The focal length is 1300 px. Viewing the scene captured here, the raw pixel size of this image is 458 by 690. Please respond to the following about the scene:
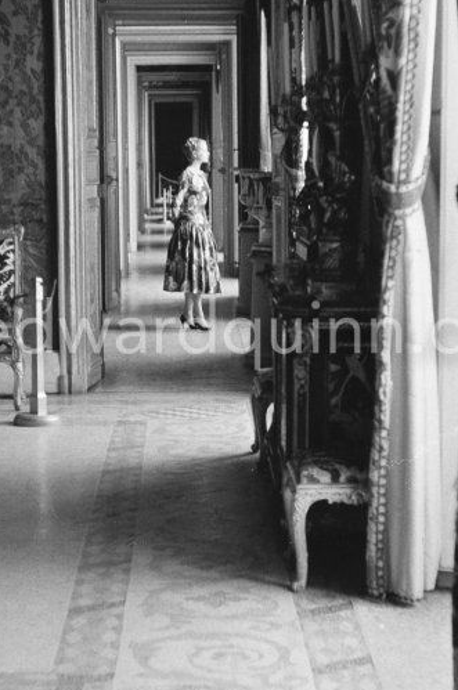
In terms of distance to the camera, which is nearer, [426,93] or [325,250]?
[426,93]

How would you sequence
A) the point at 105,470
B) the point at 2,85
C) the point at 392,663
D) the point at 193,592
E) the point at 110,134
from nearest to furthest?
1. the point at 392,663
2. the point at 193,592
3. the point at 105,470
4. the point at 2,85
5. the point at 110,134

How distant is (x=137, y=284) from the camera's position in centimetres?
1512

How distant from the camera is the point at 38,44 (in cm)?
811

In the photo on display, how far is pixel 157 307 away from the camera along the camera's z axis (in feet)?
41.9

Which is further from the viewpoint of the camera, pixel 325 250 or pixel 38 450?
pixel 38 450

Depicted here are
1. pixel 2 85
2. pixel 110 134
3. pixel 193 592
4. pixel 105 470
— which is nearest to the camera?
pixel 193 592

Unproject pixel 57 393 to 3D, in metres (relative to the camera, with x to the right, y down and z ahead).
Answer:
(-1.11, 0.31, 8.35)

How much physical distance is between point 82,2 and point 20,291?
186 centimetres

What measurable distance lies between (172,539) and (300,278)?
3.83 feet

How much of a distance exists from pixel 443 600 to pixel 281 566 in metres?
0.70

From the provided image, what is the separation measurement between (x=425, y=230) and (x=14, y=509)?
2.23 m

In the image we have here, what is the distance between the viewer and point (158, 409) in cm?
781

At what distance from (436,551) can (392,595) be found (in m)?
0.22

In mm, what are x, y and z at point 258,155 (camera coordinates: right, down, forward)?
(240, -1562, 10730)

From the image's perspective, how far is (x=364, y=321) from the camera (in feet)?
15.9

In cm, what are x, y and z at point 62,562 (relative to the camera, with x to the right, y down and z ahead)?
(-63, 82, 488)

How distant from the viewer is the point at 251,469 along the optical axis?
6377 mm

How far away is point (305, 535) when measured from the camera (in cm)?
466

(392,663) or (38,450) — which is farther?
(38,450)

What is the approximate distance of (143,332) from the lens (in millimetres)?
11085

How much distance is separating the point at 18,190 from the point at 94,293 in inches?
35.6

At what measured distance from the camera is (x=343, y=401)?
496 centimetres
